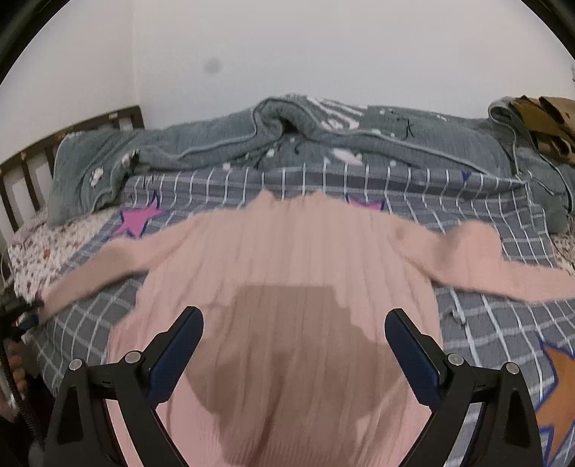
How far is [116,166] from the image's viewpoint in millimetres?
503

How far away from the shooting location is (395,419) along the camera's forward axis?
0.12 metres

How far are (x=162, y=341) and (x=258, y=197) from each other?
37.3 cm

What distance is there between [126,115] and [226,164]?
874mm

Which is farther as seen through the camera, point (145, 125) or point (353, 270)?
point (145, 125)

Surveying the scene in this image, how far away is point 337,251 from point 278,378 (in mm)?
185

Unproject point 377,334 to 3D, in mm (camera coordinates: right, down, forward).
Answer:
(81, 90, 183)

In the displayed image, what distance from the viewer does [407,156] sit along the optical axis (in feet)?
1.40

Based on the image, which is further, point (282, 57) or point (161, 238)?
point (282, 57)

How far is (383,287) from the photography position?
23.7 centimetres

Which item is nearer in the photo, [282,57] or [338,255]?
[338,255]

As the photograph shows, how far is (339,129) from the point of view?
1.621 feet

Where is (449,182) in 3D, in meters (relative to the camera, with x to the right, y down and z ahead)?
(0.324, -0.107, 0.377)

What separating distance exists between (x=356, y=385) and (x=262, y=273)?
0.17m

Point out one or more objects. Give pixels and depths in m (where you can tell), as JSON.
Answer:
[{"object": "checked blanket", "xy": [496, 327]}, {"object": "sweater", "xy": [290, 260], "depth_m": 0.289}]

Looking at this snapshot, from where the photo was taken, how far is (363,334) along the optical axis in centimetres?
18.7

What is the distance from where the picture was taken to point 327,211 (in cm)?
38.9

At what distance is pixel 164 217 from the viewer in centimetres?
43.4
